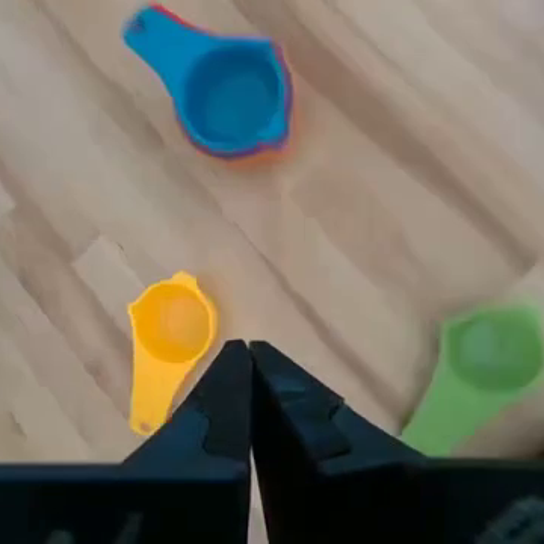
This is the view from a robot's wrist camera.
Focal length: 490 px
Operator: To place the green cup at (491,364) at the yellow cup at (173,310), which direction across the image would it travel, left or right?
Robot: Left.
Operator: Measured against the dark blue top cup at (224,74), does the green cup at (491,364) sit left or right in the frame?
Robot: Right.
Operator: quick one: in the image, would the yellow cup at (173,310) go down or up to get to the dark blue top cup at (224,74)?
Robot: Up.
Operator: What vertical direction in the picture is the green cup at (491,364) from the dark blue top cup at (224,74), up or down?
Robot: Down.
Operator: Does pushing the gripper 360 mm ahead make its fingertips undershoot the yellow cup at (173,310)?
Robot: No.
